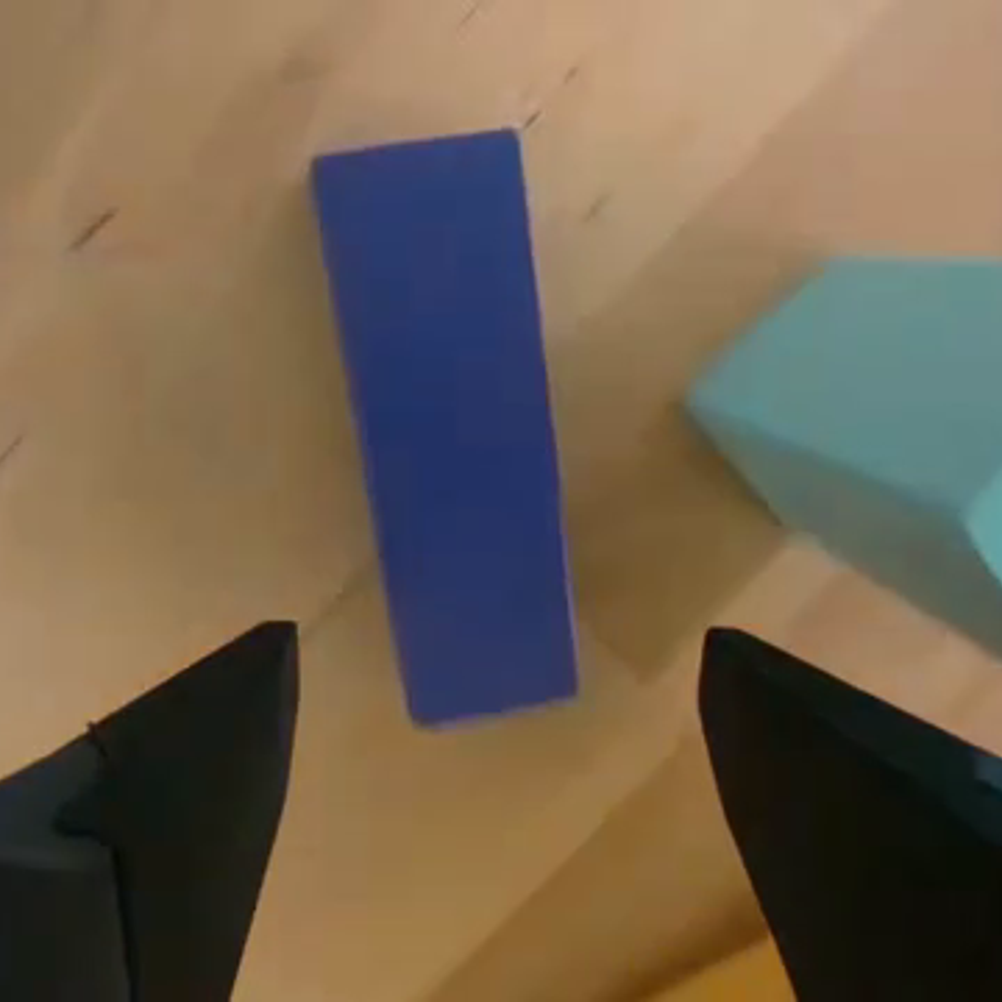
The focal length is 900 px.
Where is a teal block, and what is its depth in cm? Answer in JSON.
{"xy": [995, 477], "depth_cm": 8.3}
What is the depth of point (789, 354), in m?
0.121
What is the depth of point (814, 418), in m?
0.108
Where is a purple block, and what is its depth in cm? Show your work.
Location: (446, 421)
Edges: (412, 143), (494, 713)
Apparent span = √((494 − 412)² + (713 − 143)²) = 576 px
Actual span ≈ 7.9 cm
Depth = focal length × actual span / apparent span = 900 × 7.9 / 576 = 12.3 cm
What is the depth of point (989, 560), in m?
0.085
